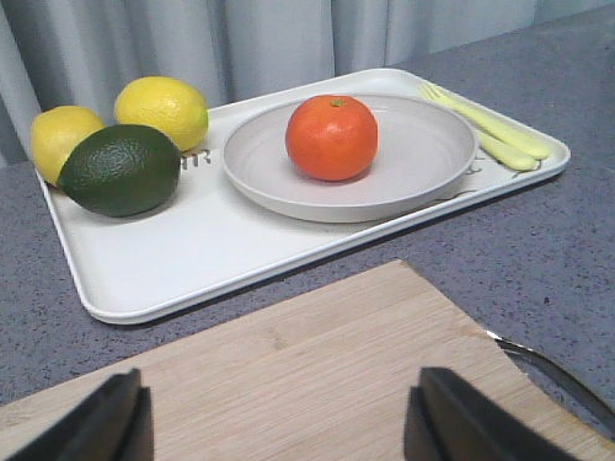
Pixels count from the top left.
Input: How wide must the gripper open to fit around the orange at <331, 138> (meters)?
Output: The span of the orange at <331, 138> from edge to edge is 0.068m.
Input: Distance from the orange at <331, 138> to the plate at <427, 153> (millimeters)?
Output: Between the plate at <427, 153> and the orange at <331, 138>, the distance is 110mm.
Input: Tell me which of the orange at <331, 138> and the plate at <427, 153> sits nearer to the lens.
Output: Of the two, the orange at <331, 138> and the plate at <427, 153>, the one nearest the camera is the orange.
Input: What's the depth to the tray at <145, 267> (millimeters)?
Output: Relative to the camera, the tray at <145, 267> sits at a depth of 405mm.
